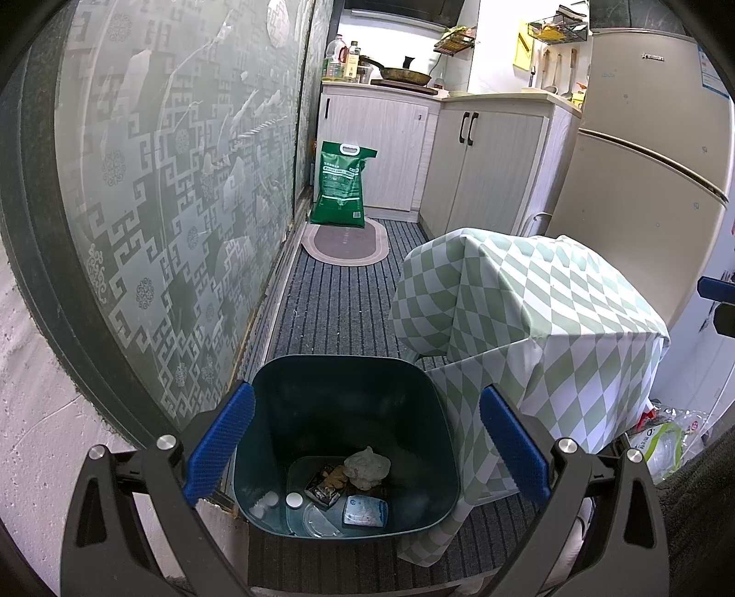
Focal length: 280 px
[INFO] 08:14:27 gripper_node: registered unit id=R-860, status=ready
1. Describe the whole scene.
A narrow kitchen has pale cabinets at the back, a patterned glass panel on the left and a fridge on the right. A green bag stands against the cabinets behind an oval mat, and a green-and-white checked cloth is draped over something on the right. In the foreground, gripper fingers with blue pads frame a dark bin with a few pieces of rubbish inside.
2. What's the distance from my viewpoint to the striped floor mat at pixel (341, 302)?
89 cm
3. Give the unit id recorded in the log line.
The unit id is R-860.
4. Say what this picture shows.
A two-fingered gripper with blue pads is held over an open dark green bin containing some litter, in a narrow kitchen.
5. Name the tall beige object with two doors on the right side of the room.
It is a refrigerator.
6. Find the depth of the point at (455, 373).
27 cm
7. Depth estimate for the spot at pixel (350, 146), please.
123 cm
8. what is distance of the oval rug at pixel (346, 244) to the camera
120 cm
